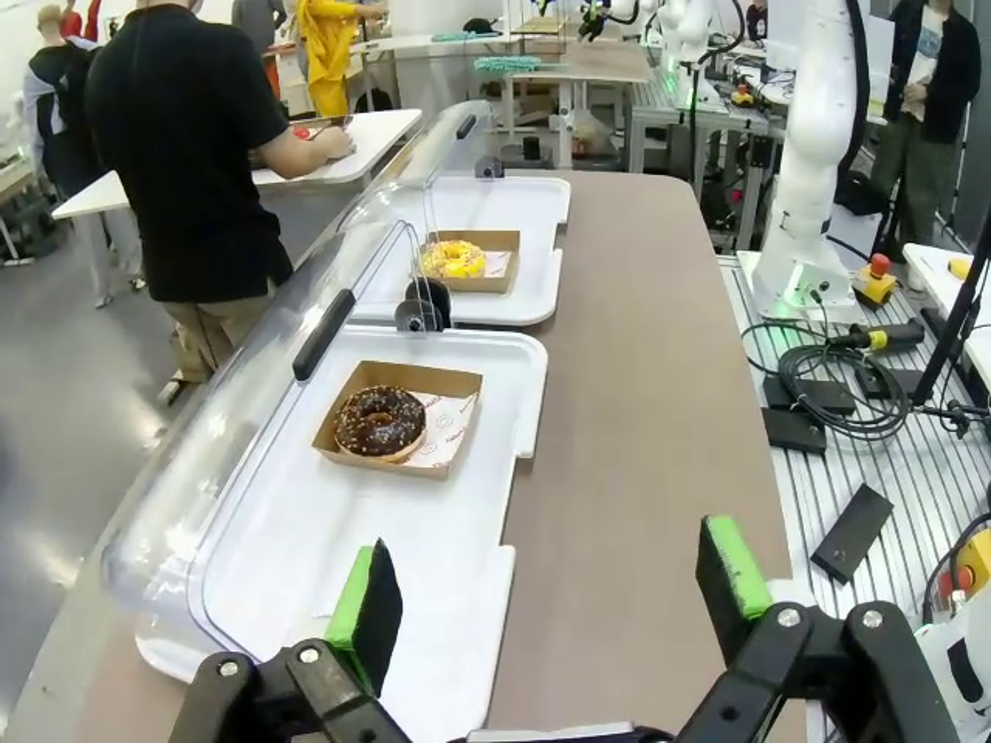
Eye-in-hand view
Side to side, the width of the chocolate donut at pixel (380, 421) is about 9.1cm.
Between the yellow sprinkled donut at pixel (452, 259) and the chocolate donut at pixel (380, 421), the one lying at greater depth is the yellow sprinkled donut.
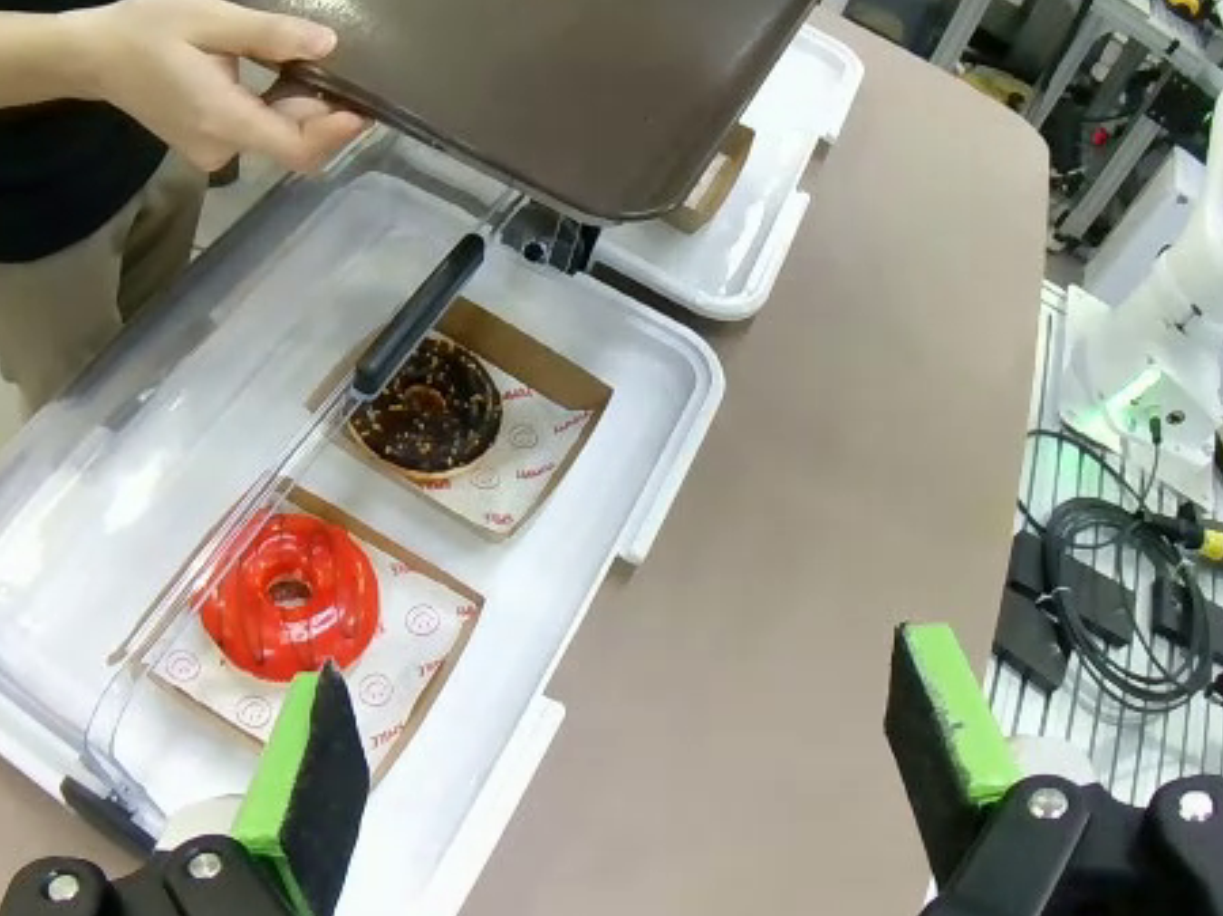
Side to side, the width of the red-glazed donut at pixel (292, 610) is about 7.9cm.
